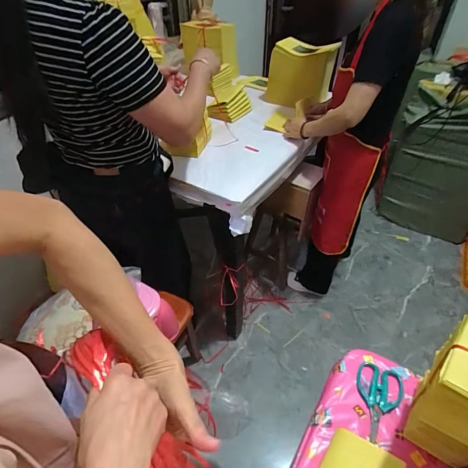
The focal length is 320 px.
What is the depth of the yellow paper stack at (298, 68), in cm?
136.5
